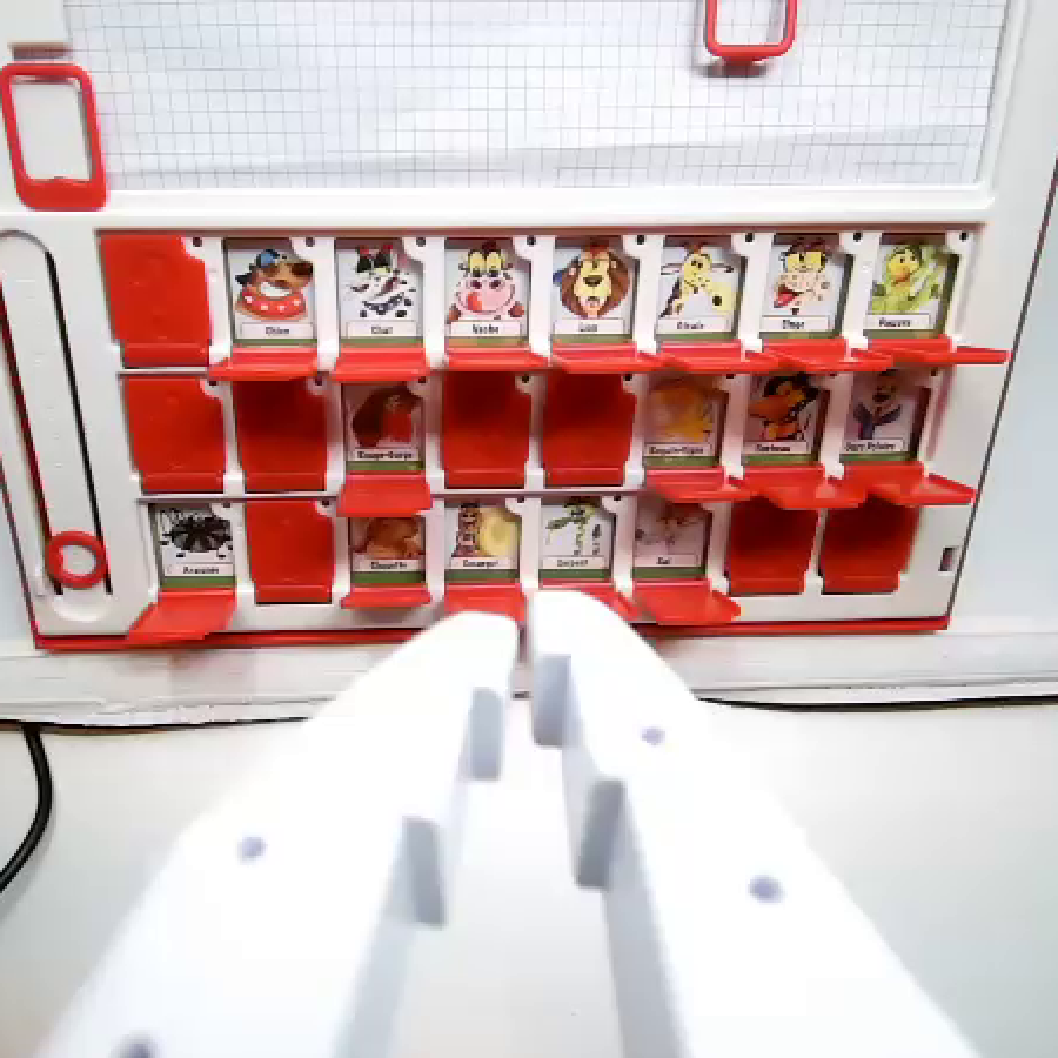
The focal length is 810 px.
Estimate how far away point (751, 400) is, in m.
0.26
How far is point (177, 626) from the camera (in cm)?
25.4
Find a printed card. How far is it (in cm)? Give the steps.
Location: (271, 276)
Edge pixels: (268, 243), (273, 342)
Apparent span = sqrt((273 - 268)^2 + (342 - 243)^2) = 99 px
Real span: about 2.8 cm
Depth = focal length * real span / apparent span = 810 * 2.8 / 99 = 22.9 cm
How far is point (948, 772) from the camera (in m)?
0.29
